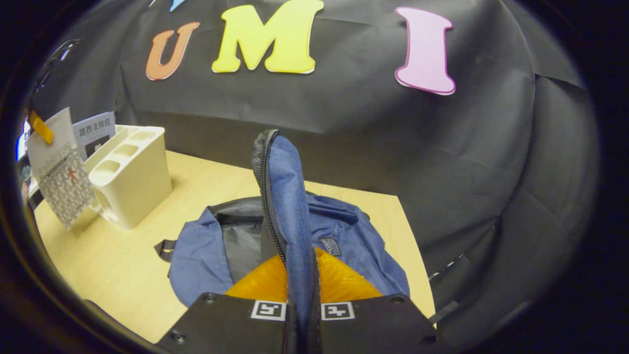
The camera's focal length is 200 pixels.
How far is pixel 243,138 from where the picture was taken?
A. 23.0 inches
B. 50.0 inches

A. 23.0 inches

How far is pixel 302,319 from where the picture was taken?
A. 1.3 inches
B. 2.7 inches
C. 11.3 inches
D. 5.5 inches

B. 2.7 inches

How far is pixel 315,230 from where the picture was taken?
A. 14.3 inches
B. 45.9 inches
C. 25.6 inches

A. 14.3 inches

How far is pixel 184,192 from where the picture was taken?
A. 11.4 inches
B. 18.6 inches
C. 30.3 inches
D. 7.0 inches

B. 18.6 inches

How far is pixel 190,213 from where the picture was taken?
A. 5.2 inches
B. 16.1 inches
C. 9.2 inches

B. 16.1 inches

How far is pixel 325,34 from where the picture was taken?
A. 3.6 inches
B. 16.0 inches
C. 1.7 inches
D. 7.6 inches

B. 16.0 inches

